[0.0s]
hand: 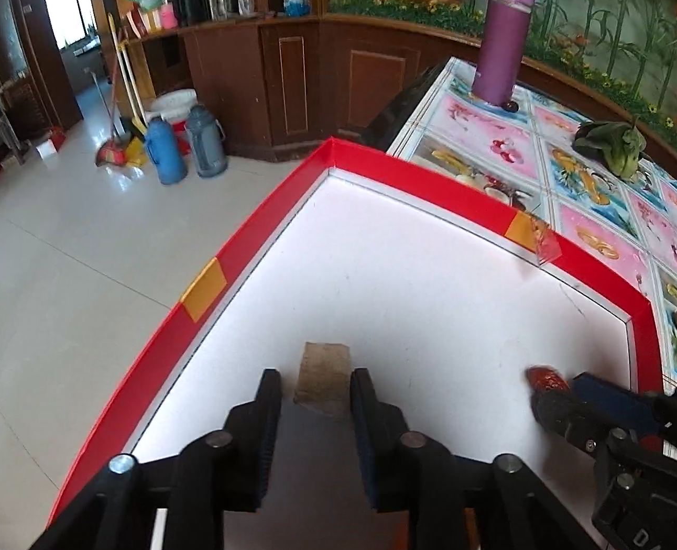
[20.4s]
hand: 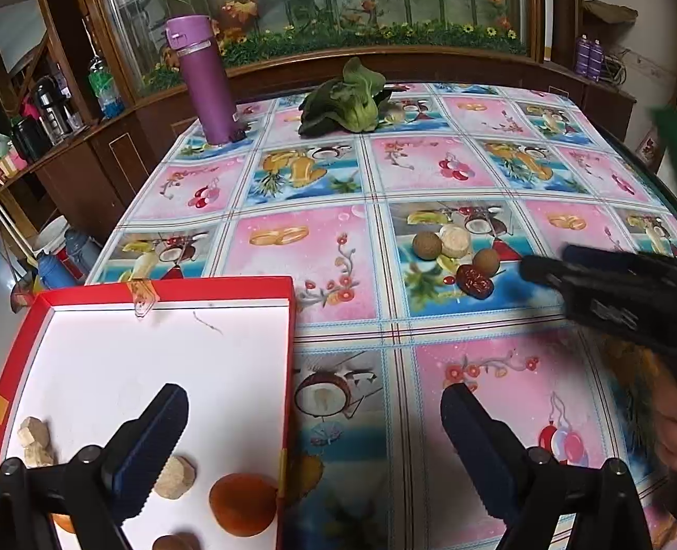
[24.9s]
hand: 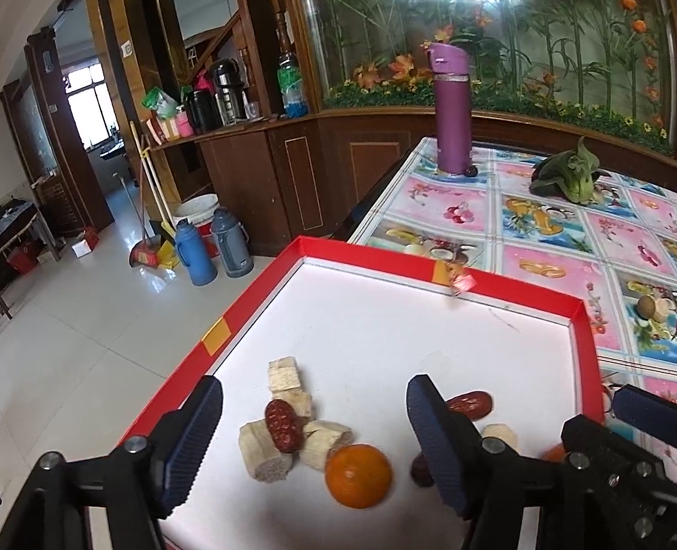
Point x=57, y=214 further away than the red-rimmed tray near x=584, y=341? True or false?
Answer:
True.
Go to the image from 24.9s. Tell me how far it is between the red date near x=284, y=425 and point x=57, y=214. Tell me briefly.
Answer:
Straight-line distance, the red date near x=284, y=425 to point x=57, y=214: 425.3 cm.
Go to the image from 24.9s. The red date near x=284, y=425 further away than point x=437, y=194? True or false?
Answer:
False.
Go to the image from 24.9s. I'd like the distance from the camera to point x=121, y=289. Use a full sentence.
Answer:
The image puts point x=121, y=289 at a depth of 171.7 cm.
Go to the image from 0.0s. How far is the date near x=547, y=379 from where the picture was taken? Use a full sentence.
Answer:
The date near x=547, y=379 appears at a camera distance of 12.6 cm.
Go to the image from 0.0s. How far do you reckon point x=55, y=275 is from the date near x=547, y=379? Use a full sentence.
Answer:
Going straight from point x=55, y=275 to the date near x=547, y=379 covers 166.0 cm.
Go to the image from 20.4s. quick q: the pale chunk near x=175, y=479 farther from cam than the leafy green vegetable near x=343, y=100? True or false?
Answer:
False.
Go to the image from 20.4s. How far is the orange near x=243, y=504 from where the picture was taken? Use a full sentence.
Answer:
From where the picture was taken, the orange near x=243, y=504 is about 11.3 cm away.
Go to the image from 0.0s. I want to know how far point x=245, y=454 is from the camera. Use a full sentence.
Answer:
Relative to the camera, point x=245, y=454 sits at a depth of 7.1 cm.
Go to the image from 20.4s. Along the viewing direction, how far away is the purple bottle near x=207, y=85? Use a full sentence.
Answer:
The range from the camera to the purple bottle near x=207, y=85 is 38.3 cm.
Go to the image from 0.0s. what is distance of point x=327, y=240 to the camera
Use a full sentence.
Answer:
Point x=327, y=240 sits 17.6 cm from the camera.
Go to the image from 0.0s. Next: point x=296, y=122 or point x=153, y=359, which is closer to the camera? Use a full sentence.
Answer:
Between point x=296, y=122 and point x=153, y=359, the one that comes first in depth is point x=153, y=359.
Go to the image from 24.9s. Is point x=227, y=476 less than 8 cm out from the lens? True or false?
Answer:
False.
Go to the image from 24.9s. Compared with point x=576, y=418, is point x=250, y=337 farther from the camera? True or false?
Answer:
True.
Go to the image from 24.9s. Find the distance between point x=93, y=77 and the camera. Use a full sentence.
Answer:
Point x=93, y=77 is at a depth of 317.9 cm.
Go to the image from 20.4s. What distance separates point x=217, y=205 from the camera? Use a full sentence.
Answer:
The z-distance from the camera to point x=217, y=205 is 33.2 cm.
